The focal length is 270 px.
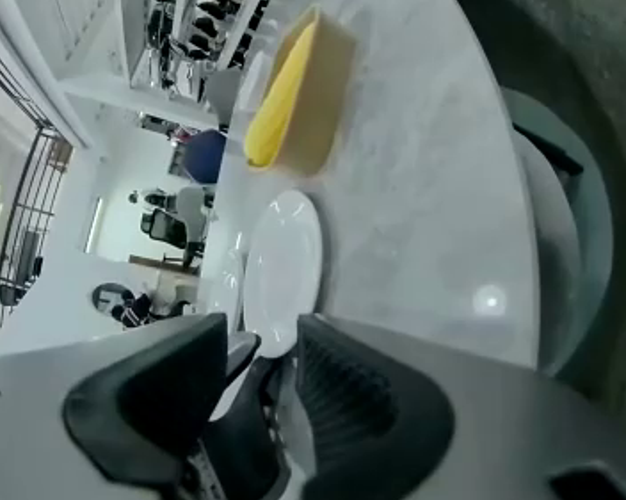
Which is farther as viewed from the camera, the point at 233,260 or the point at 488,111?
the point at 233,260

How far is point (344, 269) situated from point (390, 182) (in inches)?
2.56

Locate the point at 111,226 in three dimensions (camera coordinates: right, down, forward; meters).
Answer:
(-3.603, -0.250, 3.991)

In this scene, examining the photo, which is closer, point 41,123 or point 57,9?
point 57,9

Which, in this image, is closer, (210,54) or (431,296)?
(431,296)

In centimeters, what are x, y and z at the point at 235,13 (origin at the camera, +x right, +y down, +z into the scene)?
(-56.0, -189.1, 155.0)

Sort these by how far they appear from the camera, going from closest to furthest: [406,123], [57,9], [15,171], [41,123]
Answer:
[406,123], [57,9], [41,123], [15,171]

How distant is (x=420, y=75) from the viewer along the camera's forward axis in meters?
0.136

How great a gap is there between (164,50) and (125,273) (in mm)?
2533

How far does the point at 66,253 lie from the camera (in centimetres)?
241.5

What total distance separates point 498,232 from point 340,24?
0.856 ft

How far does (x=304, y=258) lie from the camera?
223 millimetres

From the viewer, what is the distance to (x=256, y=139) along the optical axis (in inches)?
9.45

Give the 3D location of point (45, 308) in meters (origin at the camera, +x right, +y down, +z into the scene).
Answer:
(-2.978, 0.896, 2.224)

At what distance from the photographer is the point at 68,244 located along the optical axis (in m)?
3.301

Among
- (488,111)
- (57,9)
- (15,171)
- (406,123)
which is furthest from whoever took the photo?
(15,171)

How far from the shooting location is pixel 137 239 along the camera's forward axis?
13.923ft

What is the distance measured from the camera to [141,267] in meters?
2.832

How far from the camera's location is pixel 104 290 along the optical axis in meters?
2.609

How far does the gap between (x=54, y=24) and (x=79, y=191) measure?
115.61 inches

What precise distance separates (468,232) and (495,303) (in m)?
0.031

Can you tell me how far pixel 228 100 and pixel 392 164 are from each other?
195.0 centimetres

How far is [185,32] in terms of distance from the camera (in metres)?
1.540
